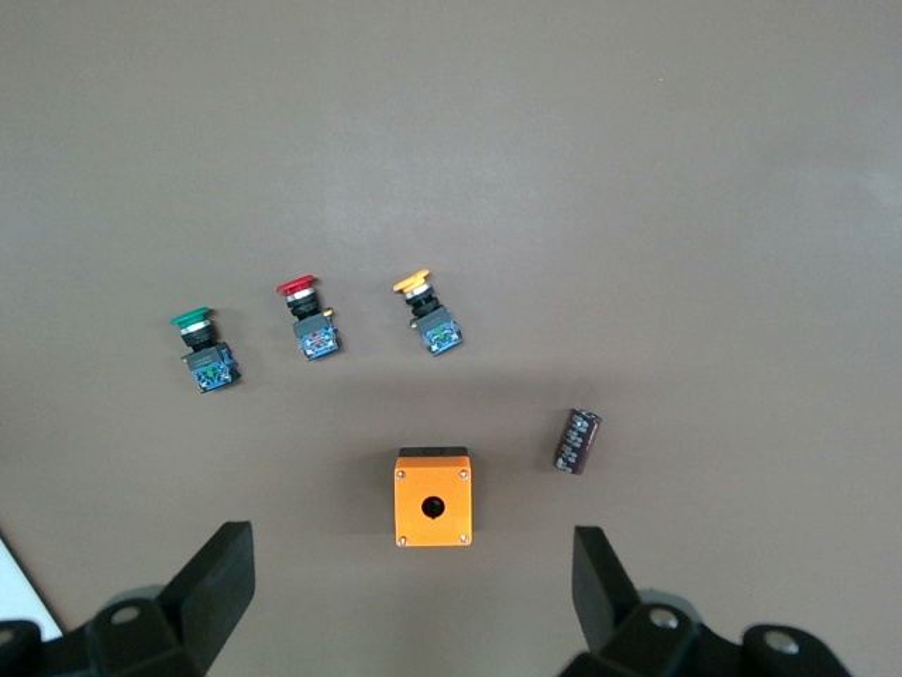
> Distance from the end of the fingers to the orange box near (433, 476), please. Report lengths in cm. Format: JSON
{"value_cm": 35.3}
